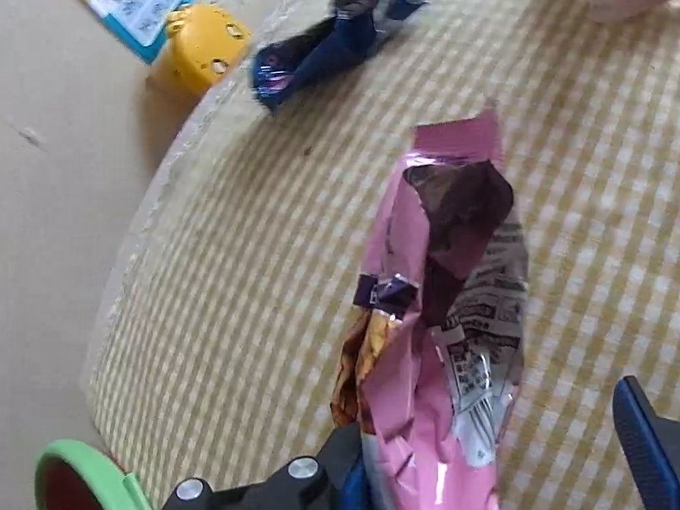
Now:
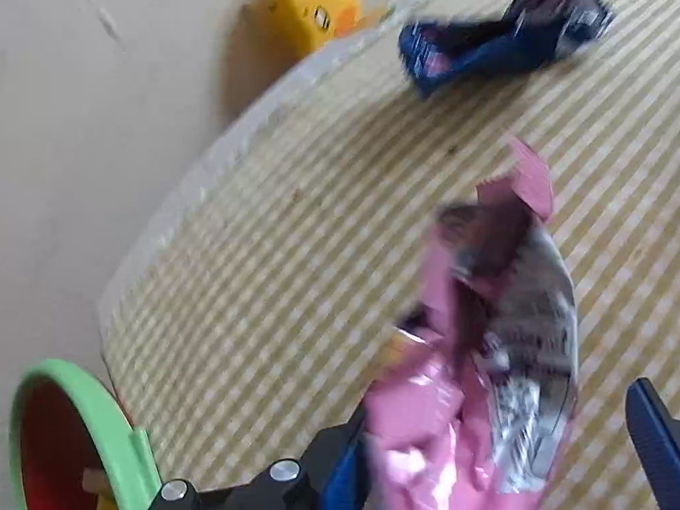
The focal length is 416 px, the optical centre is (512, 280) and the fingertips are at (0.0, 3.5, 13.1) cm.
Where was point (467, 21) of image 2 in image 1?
[296, 34]
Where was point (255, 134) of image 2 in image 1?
[162, 192]
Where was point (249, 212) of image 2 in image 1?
[167, 261]
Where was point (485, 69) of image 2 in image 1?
[319, 72]
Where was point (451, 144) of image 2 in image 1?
[306, 146]
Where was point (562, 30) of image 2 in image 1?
[377, 11]
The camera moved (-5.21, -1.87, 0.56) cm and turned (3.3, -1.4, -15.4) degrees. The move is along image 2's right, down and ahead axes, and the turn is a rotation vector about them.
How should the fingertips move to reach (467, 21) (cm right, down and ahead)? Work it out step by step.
In image 1: (296, 34)
Lens distortion: too large to triangulate
Estimated depth ~ 18.4 cm
Right of the camera ~ -2.3 cm
Down from the camera ~ -13.3 cm
Offset = (right, down, depth) - fingertips = (-2.3, -13.3, 18.4) - (0.0, 3.5, 13.1) = (-2.3, -16.8, 5.3) cm
Would closing now pinch that exact spot? no
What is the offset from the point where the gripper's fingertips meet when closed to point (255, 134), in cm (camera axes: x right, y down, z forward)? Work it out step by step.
In image 1: (162, 192)
Lens distortion: too large to triangulate
Estimated depth ~ 20.4 cm
Right of the camera ~ -15.5 cm
Down from the camera ~ -8.8 cm
Offset = (right, down, depth) - fingertips = (-15.5, -8.8, 20.4) - (0.0, 3.5, 13.1) = (-15.5, -12.3, 7.3) cm
Would closing now pinch that exact spot? no
